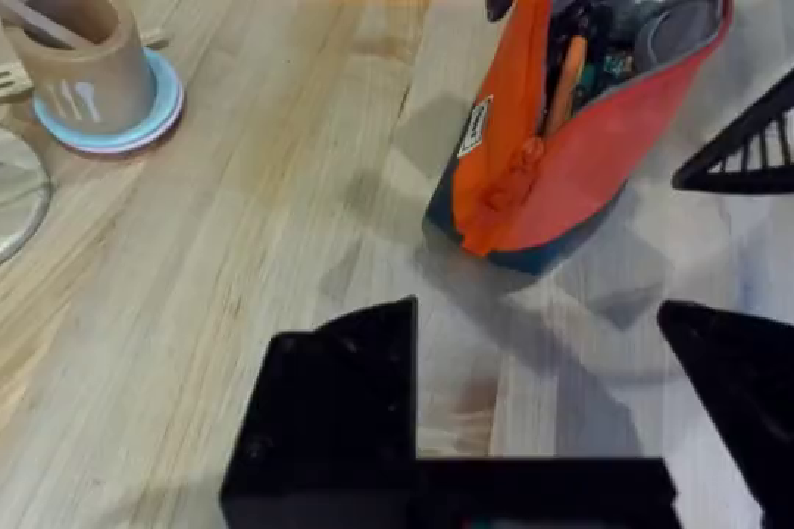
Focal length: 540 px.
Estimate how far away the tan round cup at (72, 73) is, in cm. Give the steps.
True size ≈ 5.6 cm
Edge pixels: (34, 86), (141, 51)
Apparent size = √((141 - 34)² + (86 - 51)²) = 113 px
Distance from the camera = focal length · true size / apparent size = 540 · 5.6 / 113 = 26.8 cm
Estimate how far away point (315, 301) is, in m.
0.295
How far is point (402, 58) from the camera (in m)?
0.376
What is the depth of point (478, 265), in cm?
31.5
